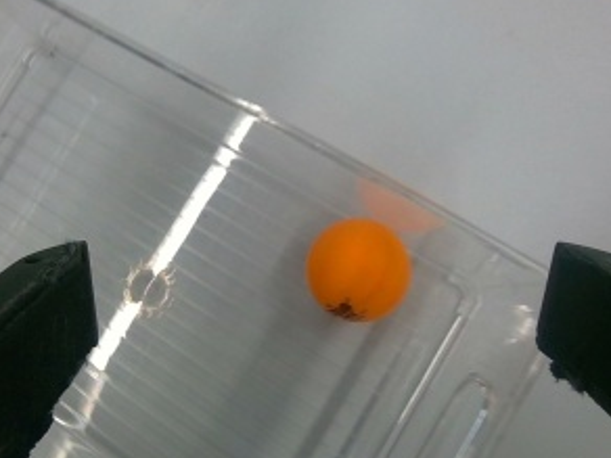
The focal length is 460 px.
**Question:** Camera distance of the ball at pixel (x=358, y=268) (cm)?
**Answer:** 16.4

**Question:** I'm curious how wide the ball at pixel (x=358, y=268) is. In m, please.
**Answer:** 0.039

